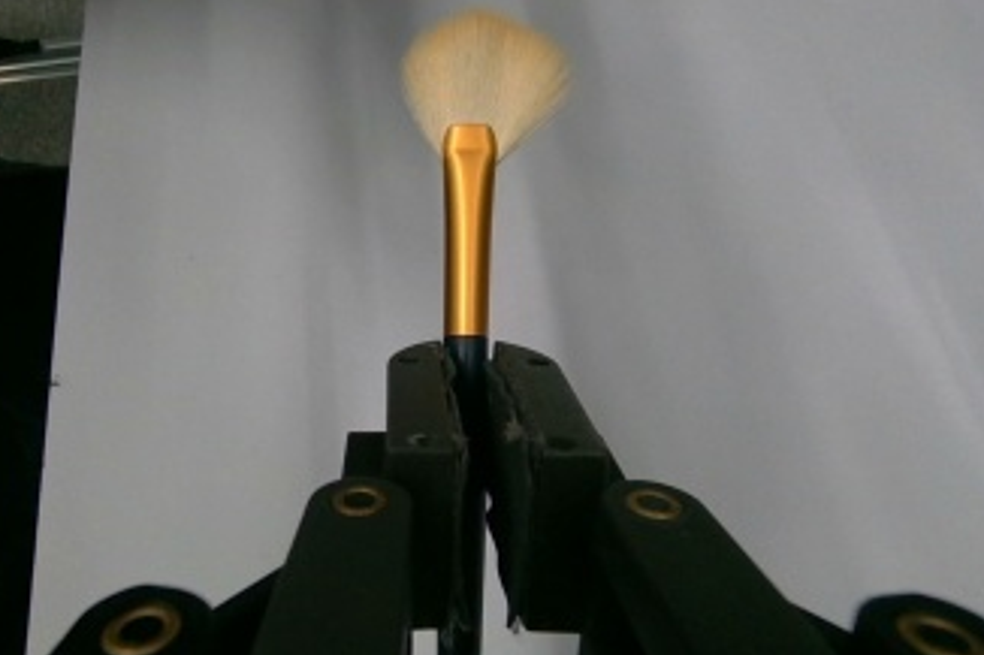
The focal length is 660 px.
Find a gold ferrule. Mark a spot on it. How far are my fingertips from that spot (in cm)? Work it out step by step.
Where the fingertips would meet: pixel (452, 385), depth ≈ 11.2 cm
Gold ferrule: pixel (466, 236), depth ≈ 8.8 cm
Forward = object depth − fingertip depth = 8.8 − 11.2 = -2.4 cm
Right of the fingertips ≈ 0.0 cm
Down from the fingertips ≈ -2.1 cm
Distance = √(forward² + right² + down²) = √((-2.4)² + 0.0² + (-2.1)²) = 3.2 cm
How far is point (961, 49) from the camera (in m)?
0.237
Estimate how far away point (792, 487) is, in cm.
17.8
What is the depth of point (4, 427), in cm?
31.1
